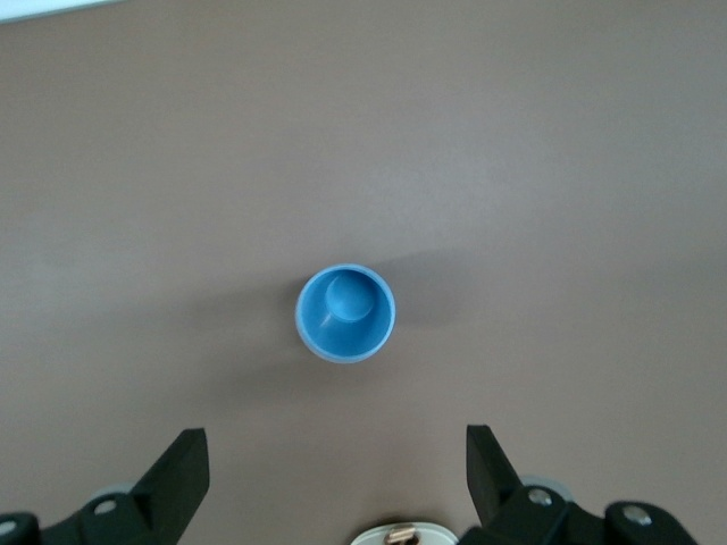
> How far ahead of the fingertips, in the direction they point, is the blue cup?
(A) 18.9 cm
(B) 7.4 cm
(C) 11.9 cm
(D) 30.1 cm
(D) 30.1 cm
